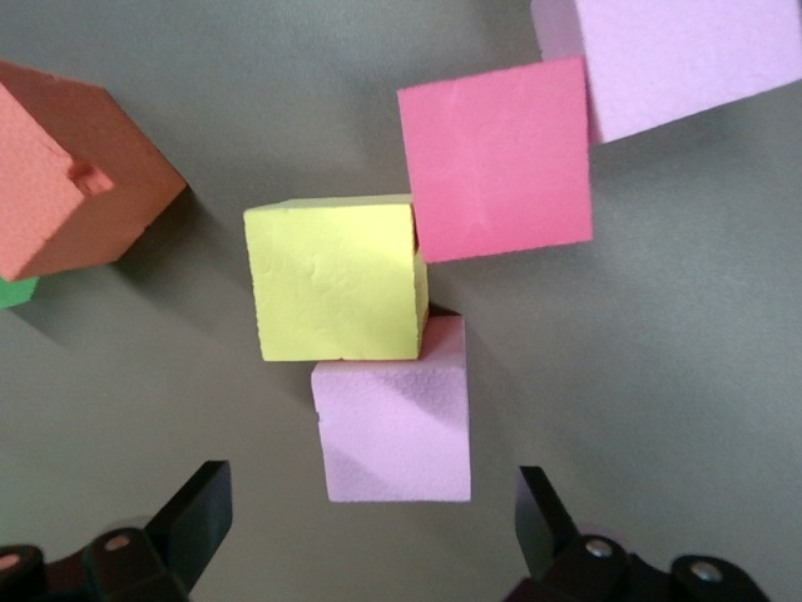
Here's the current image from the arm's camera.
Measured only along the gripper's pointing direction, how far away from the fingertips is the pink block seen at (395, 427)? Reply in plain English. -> Along the tool axis, the pink block seen at (395, 427) sits beyond the tool tip by 27 mm.
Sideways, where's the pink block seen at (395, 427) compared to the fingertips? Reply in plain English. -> To be in line with the pink block seen at (395, 427), the fingertips should slide 7 mm right.
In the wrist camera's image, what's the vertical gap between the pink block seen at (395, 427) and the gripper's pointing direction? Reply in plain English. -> In the wrist view, the vertical jog that puts the tool tip in line with the pink block seen at (395, 427) is 13 mm up.
